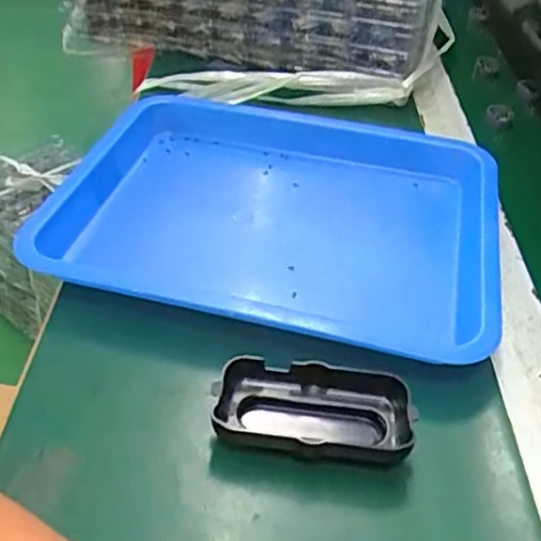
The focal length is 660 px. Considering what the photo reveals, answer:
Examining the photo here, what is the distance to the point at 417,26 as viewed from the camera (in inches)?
26.20

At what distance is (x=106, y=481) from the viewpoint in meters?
0.361

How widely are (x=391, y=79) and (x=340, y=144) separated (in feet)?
0.439

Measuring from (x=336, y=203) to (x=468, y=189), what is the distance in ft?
0.366

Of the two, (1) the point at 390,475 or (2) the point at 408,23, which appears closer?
(1) the point at 390,475

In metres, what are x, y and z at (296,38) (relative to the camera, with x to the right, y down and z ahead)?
(0.028, -0.256, 0.716)

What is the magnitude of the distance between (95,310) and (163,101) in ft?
0.859

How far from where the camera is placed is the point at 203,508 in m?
0.355

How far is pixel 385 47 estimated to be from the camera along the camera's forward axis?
0.692m

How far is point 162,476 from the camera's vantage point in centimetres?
36.7

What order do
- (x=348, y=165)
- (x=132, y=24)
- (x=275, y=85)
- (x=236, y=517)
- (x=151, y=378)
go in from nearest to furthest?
(x=236, y=517) < (x=151, y=378) < (x=348, y=165) < (x=275, y=85) < (x=132, y=24)

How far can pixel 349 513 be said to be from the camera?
0.356 metres

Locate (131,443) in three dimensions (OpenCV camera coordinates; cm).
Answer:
(-7.9, 9.7, 37.8)

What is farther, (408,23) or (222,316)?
(408,23)

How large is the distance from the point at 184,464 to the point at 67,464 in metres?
0.063

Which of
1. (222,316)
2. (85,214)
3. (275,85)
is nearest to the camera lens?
(222,316)

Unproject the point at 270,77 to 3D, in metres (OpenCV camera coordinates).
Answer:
(0.000, -0.200, 0.675)

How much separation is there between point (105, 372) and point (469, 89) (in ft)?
2.085

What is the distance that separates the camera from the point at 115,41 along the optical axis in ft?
2.591

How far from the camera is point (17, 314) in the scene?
1427mm

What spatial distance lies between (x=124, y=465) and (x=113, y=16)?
598 mm

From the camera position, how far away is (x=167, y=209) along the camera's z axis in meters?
0.563
